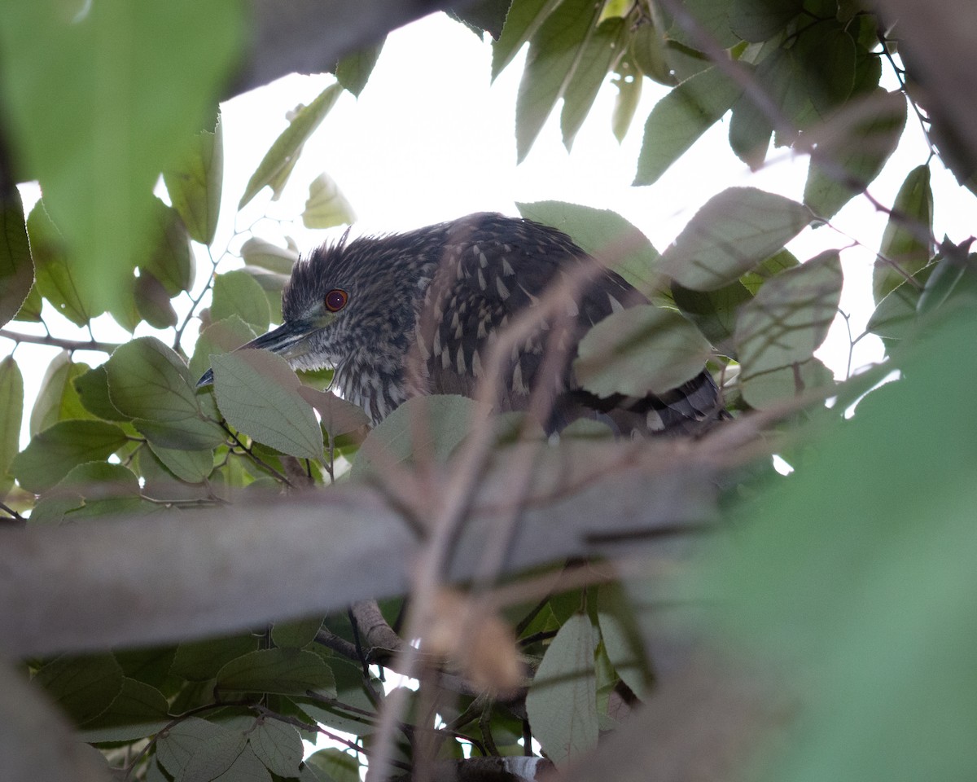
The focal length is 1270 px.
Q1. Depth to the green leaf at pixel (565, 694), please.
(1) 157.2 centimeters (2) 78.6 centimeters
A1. (2)

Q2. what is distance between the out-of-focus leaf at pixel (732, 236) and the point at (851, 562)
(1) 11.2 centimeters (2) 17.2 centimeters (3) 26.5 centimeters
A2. (3)

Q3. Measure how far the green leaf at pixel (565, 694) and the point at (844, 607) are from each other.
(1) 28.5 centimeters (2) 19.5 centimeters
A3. (1)

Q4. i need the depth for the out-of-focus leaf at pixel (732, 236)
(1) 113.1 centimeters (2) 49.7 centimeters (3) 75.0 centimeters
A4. (3)

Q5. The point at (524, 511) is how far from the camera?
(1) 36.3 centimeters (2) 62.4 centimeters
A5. (2)

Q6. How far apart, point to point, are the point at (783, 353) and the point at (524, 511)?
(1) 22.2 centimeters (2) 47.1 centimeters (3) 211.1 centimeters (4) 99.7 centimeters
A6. (1)

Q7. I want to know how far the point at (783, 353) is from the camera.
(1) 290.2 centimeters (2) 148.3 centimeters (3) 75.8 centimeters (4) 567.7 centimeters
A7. (3)

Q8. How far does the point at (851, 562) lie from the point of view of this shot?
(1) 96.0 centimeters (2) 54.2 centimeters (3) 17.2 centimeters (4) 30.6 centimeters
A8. (2)

